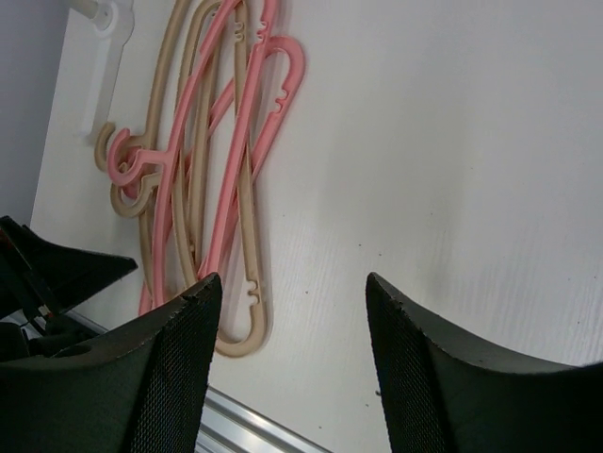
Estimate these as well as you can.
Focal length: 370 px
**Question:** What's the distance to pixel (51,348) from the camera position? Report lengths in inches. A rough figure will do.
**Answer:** Roughly 18 inches.

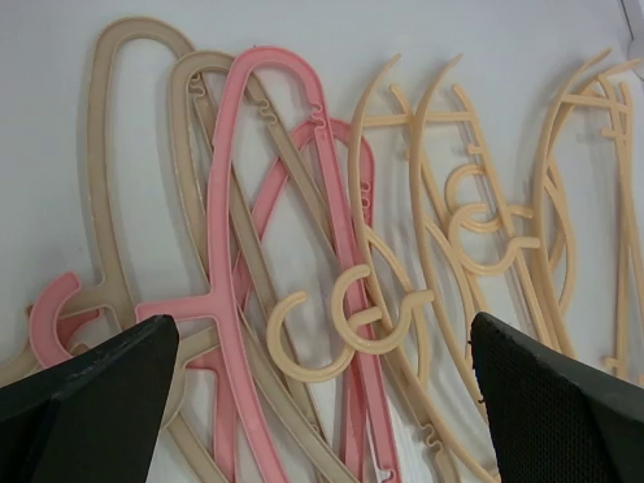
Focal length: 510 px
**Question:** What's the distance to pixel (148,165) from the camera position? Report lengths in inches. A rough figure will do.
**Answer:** Roughly 15 inches.

